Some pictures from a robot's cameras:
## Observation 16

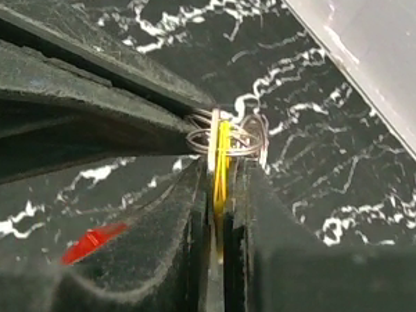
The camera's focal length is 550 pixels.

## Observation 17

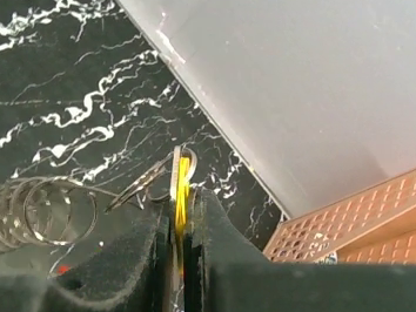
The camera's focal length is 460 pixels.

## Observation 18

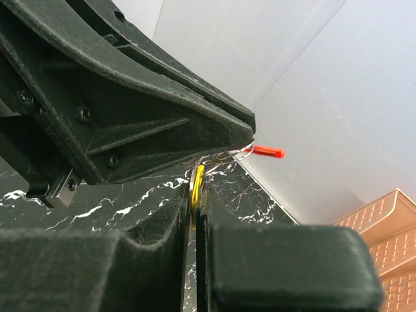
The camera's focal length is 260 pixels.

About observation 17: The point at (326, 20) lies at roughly 0.612 metres from the camera.
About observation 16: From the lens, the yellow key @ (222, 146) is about 0.123 metres away.
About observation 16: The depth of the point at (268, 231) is 0.092 metres.
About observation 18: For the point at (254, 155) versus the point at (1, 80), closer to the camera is the point at (1, 80).
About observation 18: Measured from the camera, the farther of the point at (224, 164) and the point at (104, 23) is the point at (224, 164).
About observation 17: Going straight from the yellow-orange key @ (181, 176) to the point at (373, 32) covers 0.544 metres.
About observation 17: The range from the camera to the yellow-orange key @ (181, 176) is 0.122 metres.
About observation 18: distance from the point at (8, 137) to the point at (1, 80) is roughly 0.025 metres
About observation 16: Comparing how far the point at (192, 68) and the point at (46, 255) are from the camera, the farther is the point at (192, 68).
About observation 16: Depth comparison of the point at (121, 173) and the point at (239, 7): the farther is the point at (239, 7).
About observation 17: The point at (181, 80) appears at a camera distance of 0.736 metres.
